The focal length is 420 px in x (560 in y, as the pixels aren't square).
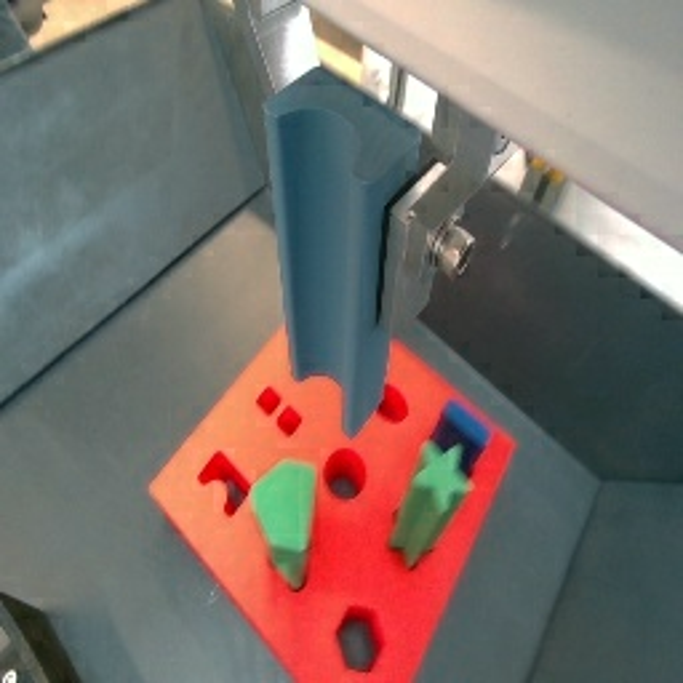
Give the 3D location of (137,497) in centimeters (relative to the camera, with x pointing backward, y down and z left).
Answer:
(-39.1, 11.1, 18.5)

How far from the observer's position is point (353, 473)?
38.7 centimetres

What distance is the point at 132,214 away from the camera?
0.489 metres

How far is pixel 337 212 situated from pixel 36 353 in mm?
443

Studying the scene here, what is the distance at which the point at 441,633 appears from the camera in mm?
353

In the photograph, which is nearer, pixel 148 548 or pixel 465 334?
pixel 148 548

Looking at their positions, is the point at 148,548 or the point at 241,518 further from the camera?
the point at 148,548

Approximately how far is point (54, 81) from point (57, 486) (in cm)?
32.1

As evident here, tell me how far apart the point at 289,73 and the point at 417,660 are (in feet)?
0.988

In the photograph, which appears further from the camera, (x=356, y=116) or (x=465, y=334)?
(x=465, y=334)

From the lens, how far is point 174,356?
0.461 meters

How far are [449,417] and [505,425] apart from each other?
0.145 metres

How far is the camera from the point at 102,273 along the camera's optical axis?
0.471 meters

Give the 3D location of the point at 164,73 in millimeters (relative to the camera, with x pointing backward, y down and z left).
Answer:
(-507, -247, 208)

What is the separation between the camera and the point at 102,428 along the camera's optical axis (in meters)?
0.419

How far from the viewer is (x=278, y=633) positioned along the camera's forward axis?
303 mm

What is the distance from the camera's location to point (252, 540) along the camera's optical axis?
0.331m

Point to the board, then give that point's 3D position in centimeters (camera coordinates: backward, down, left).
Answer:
(225, 500), at (-34.4, 9.9, 9.0)
